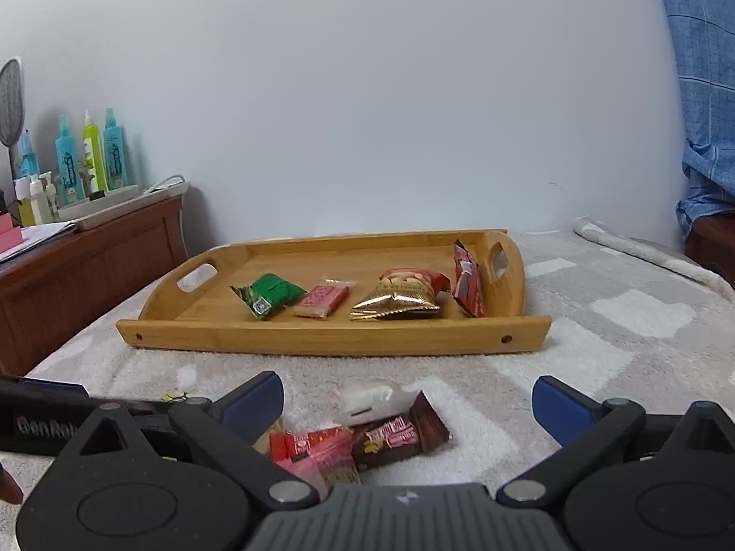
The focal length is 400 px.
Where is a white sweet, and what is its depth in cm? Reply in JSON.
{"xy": [371, 398], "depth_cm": 20.3}
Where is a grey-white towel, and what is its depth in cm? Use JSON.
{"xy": [629, 366], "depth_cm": 24.9}
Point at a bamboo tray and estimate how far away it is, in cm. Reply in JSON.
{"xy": [327, 338], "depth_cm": 28.6}
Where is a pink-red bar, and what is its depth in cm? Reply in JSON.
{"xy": [323, 299], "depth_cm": 35.7}
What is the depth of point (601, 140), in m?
0.61
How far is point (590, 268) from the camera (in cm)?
44.0
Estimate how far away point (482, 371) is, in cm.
26.6
